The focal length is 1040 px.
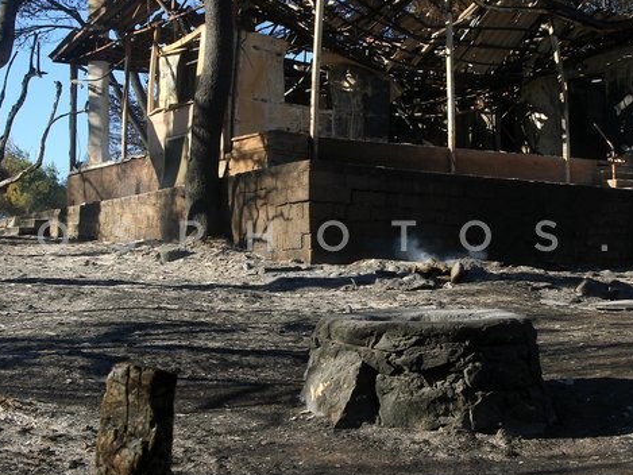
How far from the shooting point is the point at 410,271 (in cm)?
1024

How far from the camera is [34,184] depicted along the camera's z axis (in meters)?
37.1

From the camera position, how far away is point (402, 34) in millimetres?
15392

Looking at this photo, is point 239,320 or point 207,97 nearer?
point 239,320

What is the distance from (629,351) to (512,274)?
367 centimetres

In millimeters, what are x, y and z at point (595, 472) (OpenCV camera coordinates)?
(1287, 1087, 4736)

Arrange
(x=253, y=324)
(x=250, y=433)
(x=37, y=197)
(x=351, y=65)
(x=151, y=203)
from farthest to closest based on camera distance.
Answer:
(x=37, y=197) → (x=351, y=65) → (x=151, y=203) → (x=253, y=324) → (x=250, y=433)

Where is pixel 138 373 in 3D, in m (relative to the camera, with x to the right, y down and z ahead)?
(-0.36, 0.28, 2.19)

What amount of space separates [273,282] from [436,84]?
812 centimetres

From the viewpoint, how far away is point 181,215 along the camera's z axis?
12832 millimetres

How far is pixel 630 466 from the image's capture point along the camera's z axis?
481cm

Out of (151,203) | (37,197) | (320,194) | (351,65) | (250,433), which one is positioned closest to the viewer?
(250,433)

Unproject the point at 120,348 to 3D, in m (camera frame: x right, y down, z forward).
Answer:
(-1.26, 0.72, 6.88)

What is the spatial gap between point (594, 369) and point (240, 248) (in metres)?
6.27

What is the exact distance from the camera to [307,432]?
5336 mm

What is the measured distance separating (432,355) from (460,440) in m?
0.46

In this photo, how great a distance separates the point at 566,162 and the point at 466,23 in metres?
2.61

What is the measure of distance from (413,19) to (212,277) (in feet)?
21.3

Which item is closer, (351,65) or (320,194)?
(320,194)

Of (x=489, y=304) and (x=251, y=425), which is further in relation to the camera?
(x=489, y=304)

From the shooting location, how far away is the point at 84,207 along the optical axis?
51.6 feet

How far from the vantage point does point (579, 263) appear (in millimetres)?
13199

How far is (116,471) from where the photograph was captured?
86.3 inches
